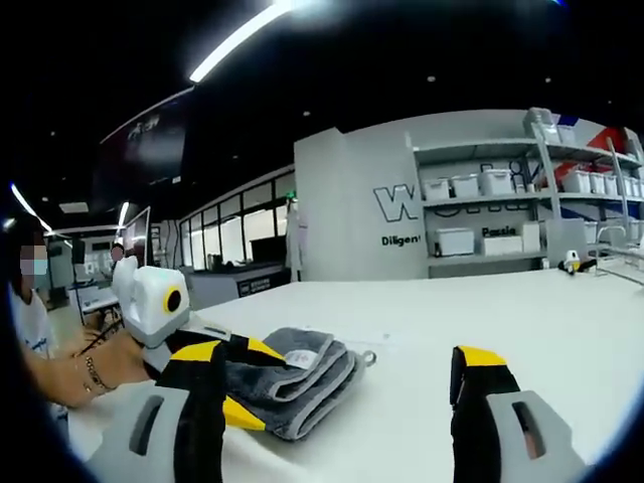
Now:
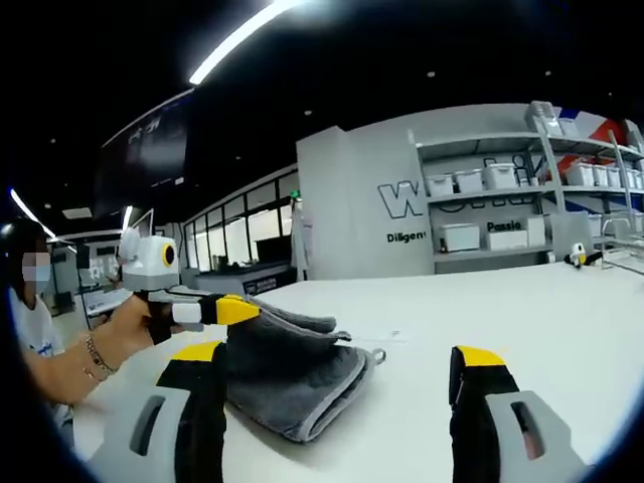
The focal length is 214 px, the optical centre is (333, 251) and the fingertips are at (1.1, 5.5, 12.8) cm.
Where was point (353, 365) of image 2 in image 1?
[343, 366]
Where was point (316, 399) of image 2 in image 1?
[306, 398]
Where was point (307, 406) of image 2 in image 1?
[296, 404]
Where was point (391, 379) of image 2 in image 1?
[382, 381]
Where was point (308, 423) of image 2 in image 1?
[297, 421]
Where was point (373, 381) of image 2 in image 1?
[363, 383]
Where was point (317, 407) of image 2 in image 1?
[306, 406]
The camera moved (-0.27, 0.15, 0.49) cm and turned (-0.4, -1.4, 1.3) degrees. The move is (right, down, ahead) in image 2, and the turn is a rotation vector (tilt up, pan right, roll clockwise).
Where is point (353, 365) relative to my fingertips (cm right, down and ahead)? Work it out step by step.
In image 1: (343, 366)
Lens distortion: small
Without the rotation = (343, 366) rotated by (0.4, 1.4, -1.3) degrees = (351, 364)
Parallax in x = 351 − 353 = -2 px, too small to triangulate
Depth ≈ 24.7 cm
Right of the camera ≈ 2.5 cm
Down from the camera ≈ 14.8 cm
Offset = (right, down, depth) − fingertips = (2.5, 14.8, 24.7) − (1.1, 5.5, 12.8) = (1.4, 9.3, 11.9) cm
If I closed now, would that point be between the fingertips? no
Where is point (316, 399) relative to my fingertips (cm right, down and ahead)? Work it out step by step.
In image 1: (306, 398)
Lens distortion: too large to triangulate
Depth ≈ 19.3 cm
Right of the camera ≈ -1.9 cm
Down from the camera ≈ 16.2 cm
Offset = (right, down, depth) − fingertips = (-1.9, 16.2, 19.3) − (1.1, 5.5, 12.8) = (-3.0, 10.7, 6.5) cm
If I closed now, would that point be between the fingertips? no
